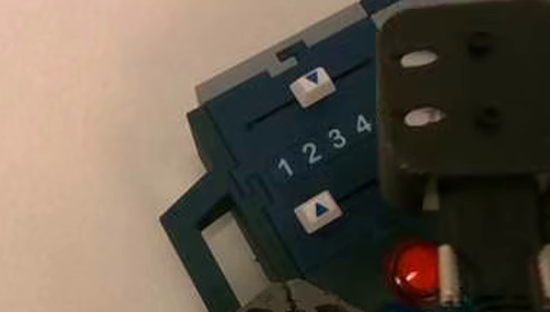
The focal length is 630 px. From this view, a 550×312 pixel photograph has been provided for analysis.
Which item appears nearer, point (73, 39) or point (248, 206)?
point (248, 206)

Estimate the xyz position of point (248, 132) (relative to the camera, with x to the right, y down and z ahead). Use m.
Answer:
(-0.013, -0.011, 0.317)

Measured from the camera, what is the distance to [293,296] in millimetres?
126

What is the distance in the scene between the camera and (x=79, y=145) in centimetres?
40.2

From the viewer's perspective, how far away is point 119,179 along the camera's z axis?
39.6 cm

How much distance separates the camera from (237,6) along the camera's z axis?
0.433 meters

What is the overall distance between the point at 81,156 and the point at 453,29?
0.990 feet

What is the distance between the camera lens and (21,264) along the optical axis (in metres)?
0.378

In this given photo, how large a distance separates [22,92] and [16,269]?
0.117m

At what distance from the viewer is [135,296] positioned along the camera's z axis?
0.376 metres

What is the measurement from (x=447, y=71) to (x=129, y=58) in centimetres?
31.1

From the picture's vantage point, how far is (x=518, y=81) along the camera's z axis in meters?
0.140

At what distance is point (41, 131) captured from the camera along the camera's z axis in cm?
40.3

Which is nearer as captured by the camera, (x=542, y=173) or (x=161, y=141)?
(x=542, y=173)

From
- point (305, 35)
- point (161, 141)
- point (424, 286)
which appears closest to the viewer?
point (424, 286)

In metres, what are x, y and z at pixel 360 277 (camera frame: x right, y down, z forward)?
(0.040, 0.058, 0.298)

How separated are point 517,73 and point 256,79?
0.641 ft

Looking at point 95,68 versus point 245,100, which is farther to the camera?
point 95,68

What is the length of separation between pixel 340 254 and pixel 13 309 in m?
0.208

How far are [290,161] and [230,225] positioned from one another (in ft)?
0.223

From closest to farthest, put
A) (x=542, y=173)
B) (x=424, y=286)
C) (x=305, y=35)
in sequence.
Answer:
(x=542, y=173) → (x=424, y=286) → (x=305, y=35)

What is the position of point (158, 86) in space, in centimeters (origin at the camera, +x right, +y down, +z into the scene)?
(-7.7, -4.5, 41.5)

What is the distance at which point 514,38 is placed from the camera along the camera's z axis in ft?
0.475
